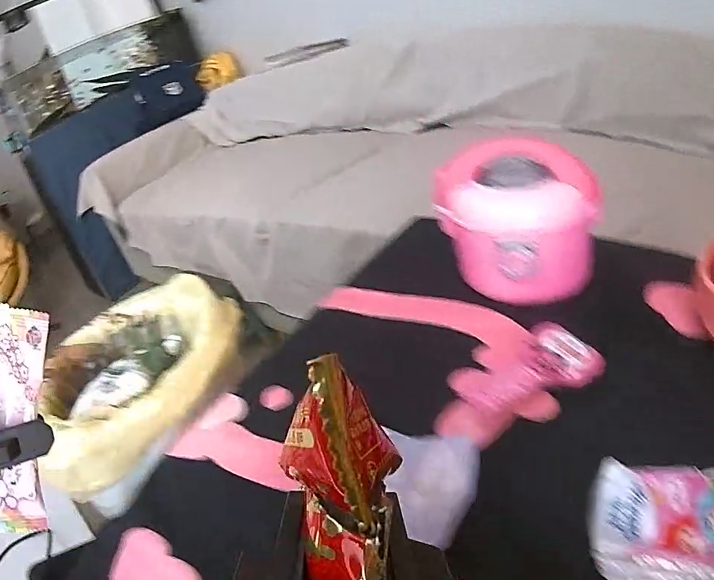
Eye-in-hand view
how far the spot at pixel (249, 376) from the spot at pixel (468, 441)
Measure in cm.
Around 17.8 cm, point to point.
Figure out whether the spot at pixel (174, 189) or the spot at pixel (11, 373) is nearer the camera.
the spot at pixel (11, 373)
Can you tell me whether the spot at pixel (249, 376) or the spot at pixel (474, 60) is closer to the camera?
The spot at pixel (249, 376) is closer to the camera.
